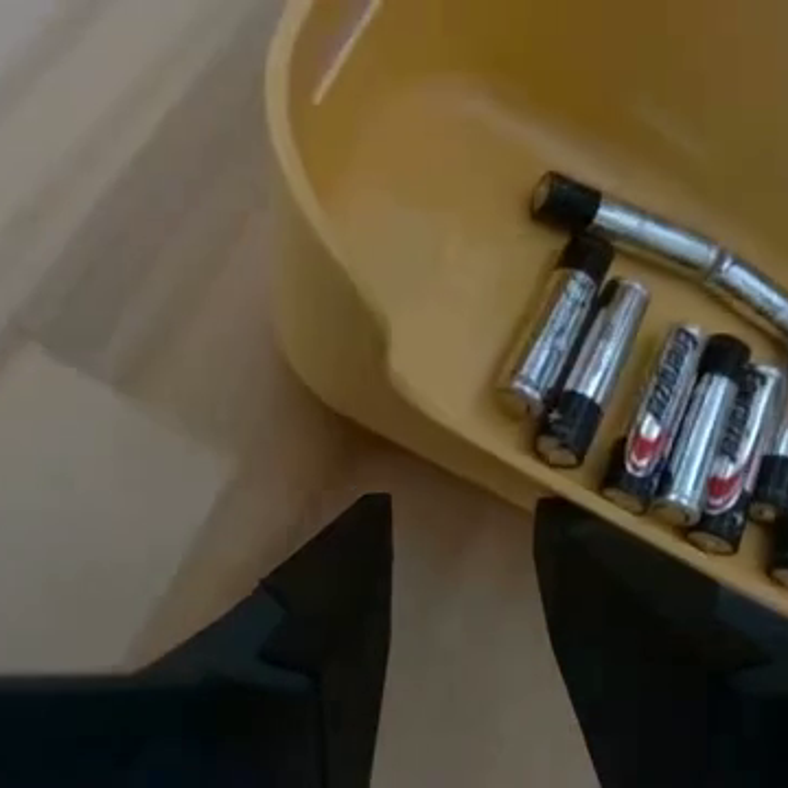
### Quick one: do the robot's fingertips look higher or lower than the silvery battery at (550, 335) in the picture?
lower

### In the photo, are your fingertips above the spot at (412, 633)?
yes

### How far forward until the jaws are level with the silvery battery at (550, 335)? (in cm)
3.7

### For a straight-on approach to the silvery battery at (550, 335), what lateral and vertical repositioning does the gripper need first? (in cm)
right: 1.9, up: 2.0

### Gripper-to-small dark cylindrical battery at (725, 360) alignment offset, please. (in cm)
right: 5.8, up: 1.4

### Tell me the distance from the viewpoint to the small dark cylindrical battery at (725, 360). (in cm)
14.6

